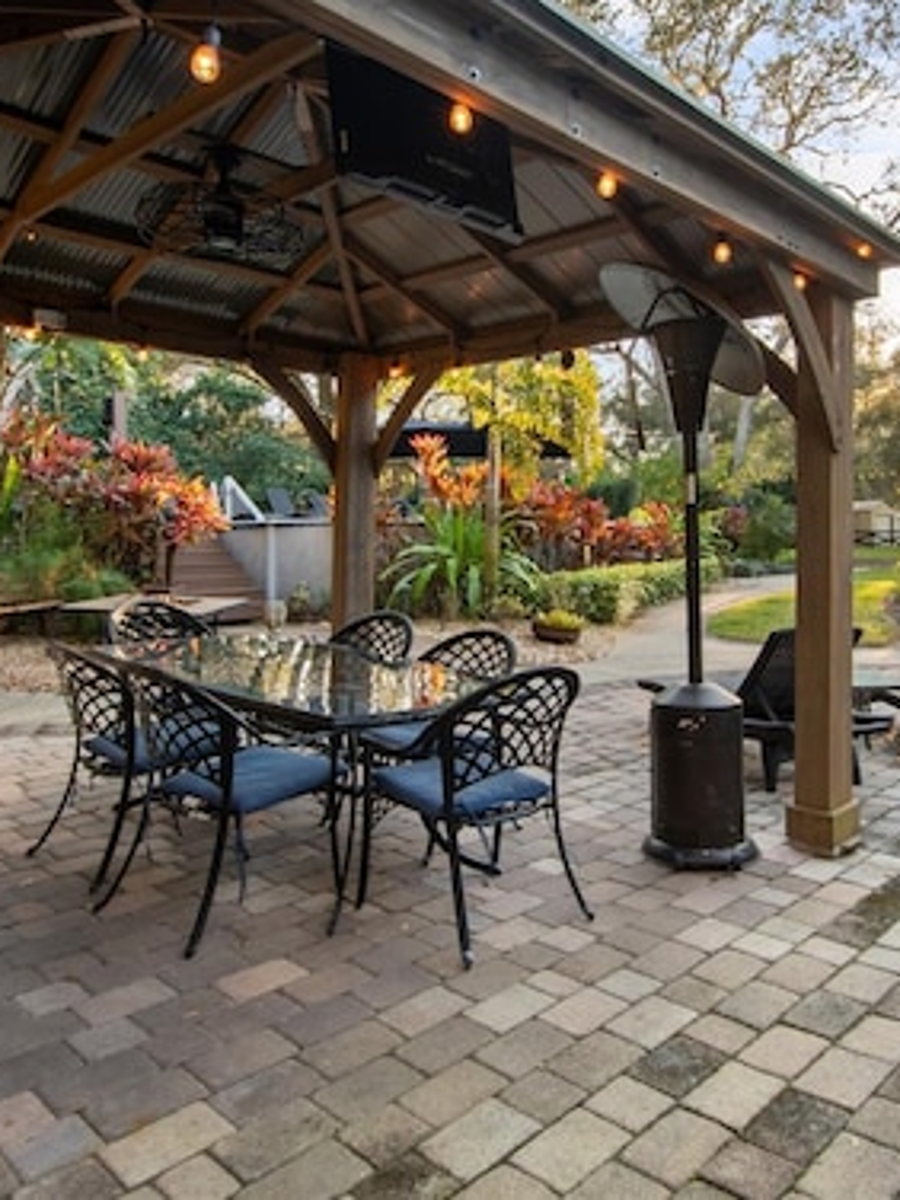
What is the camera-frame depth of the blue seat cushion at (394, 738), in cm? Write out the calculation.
Edges: (360, 735), (429, 726)
True size parallel to the image plane ≈ 28.5 cm
Size in pixels = √((429 − 360)² + (735 − 726)²) = 70 px
Focal length ≈ 920 px
Distance = focal length × true size ÷ size in pixels = 920 × 28.5 ÷ 70 = 374.6 cm
